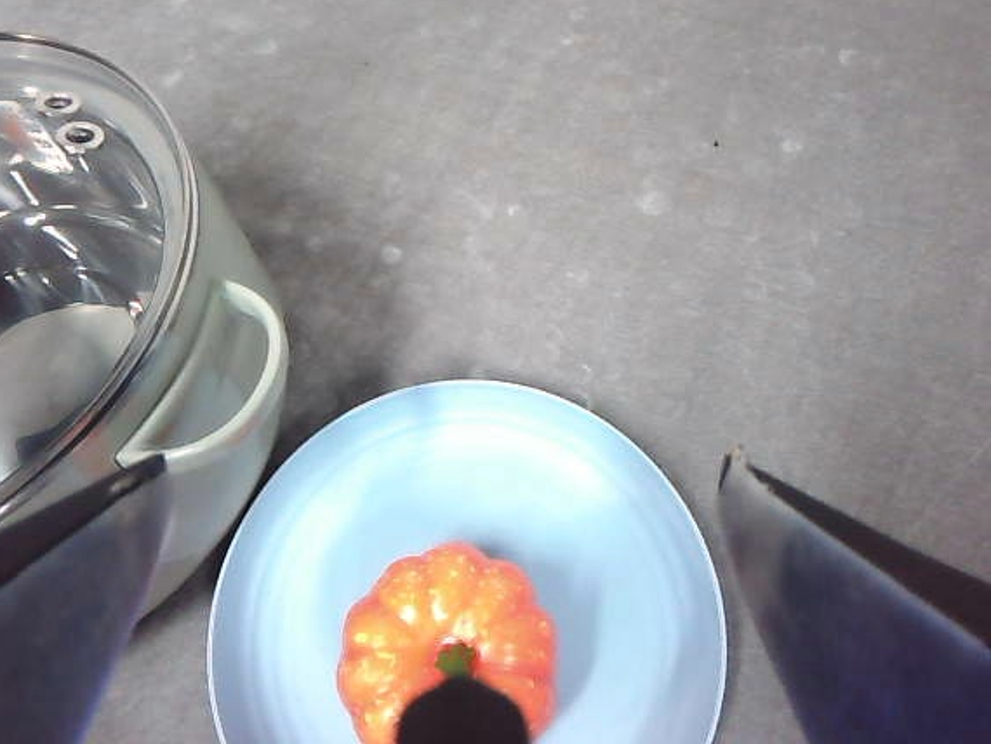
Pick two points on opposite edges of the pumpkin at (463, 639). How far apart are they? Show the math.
Real size ≈ 7.5 cm
Endpoints: (343, 647), (555, 634)
Size in the image = √((555 − 343)² + (647 − 634)²) = 212 px
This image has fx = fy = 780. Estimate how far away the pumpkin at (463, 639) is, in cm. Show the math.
Distance = focal length × real size / size in the image = 780 × 7.5 / 212 = 27.6 cm
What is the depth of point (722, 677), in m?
0.29
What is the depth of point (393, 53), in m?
0.51
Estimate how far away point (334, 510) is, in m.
0.35
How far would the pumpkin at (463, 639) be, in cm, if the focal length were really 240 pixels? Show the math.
Distance = focal length × real size / size in the image = 240 × 7.5 / 212 = 8.5 cm
